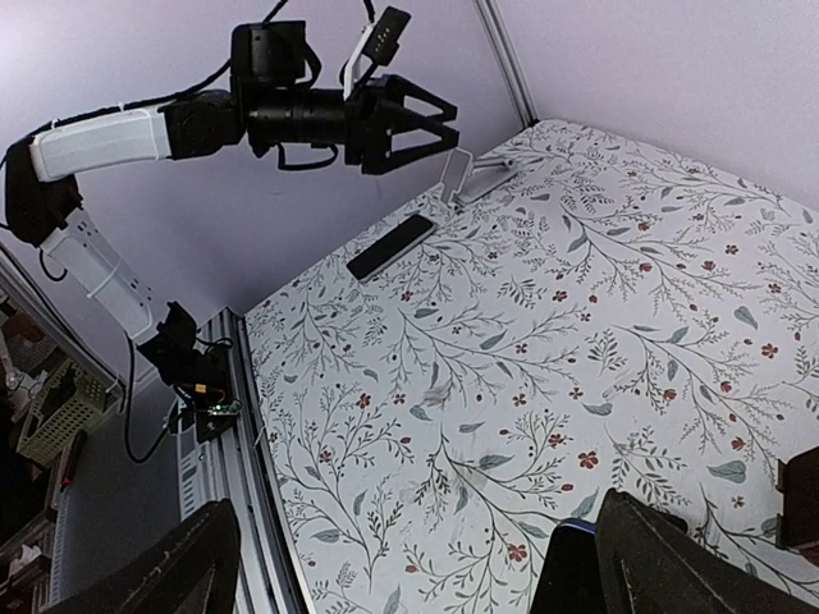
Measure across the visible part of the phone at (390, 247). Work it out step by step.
Real size ~ 14.7 cm
Opposite edges: (353, 275), (428, 219)
Size in the image = sqrt((428 - 353)**2 + (275 - 219)**2) = 94 px
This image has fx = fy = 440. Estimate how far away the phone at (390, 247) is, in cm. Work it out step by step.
Depth = focal length * real size / size in the image = 440 * 14.7 / 94 = 68.8 cm
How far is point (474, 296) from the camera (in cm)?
52.7
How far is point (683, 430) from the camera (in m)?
0.302
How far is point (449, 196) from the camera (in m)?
0.682
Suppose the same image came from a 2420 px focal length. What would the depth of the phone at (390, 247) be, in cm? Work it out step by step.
Depth = focal length * real size / size in the image = 2420 * 14.7 / 94 = 378.4 cm
